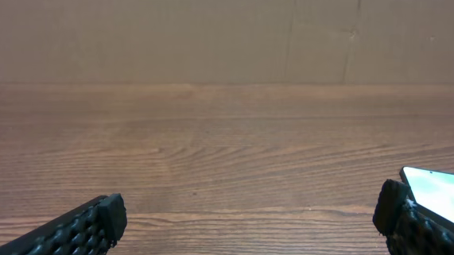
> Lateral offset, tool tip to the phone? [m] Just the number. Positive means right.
0.250
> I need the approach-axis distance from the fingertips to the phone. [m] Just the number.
0.171
